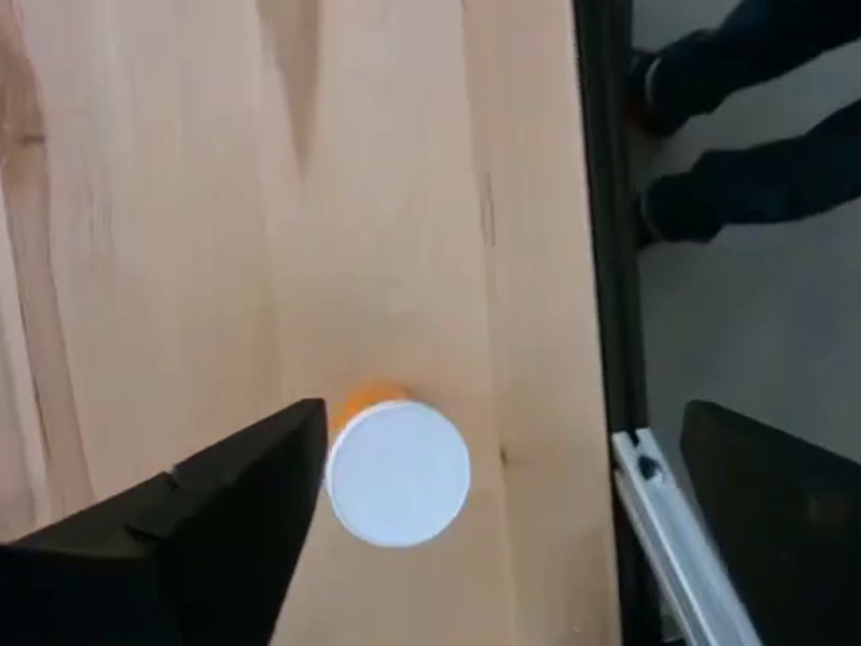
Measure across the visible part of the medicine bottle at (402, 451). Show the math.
True size ≈ 5.0 cm
Opposite edges: (384, 547), (413, 395)
Size in the image = sqrt((413 - 384)^2 + (547 - 395)^2) = 155 px
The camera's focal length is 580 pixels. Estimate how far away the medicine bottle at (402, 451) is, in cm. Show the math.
Distance = focal length * true size / size in the image = 580 * 5.0 / 155 = 18.7 cm
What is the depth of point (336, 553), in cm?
25.4
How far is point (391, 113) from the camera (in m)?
0.25
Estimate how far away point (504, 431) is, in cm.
27.2
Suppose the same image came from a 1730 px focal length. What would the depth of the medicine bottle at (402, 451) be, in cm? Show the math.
Distance = focal length * true size / size in the image = 1730 * 5.0 / 155 = 55.8 cm
